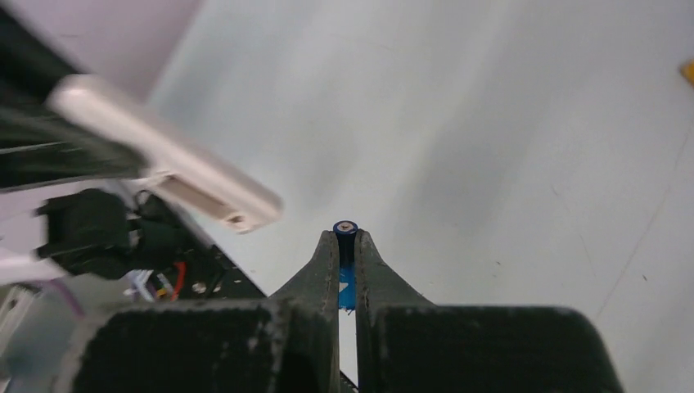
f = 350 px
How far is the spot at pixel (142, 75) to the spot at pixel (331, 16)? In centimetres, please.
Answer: 39.7 cm.
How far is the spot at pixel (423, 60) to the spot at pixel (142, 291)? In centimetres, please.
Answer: 48.1 cm.
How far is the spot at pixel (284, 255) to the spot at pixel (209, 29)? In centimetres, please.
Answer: 40.4 cm.
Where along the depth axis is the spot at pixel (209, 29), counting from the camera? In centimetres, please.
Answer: 56.2 cm.
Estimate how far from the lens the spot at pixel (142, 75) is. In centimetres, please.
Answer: 63.2 cm.
